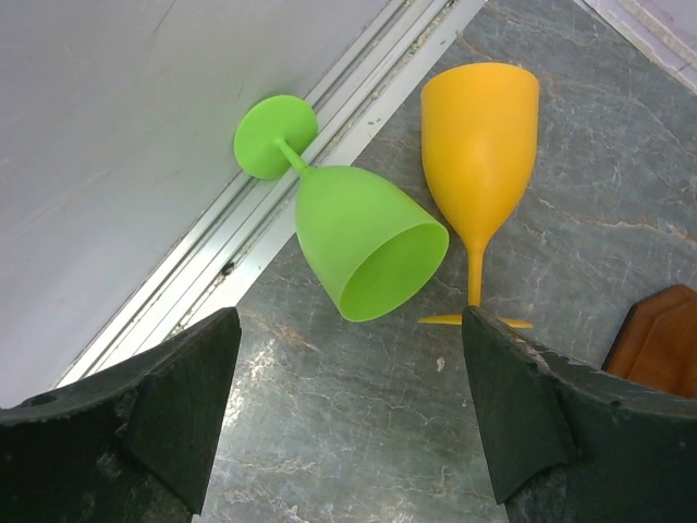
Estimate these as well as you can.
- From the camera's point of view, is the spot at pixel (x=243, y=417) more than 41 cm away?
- no
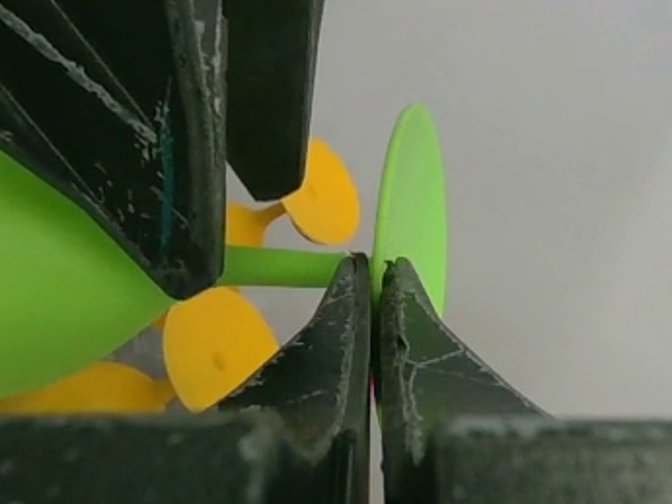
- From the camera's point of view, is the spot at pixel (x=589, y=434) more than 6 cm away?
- no
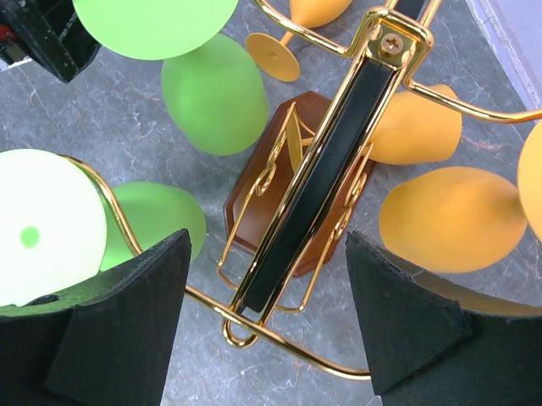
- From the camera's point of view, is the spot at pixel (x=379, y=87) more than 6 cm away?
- yes
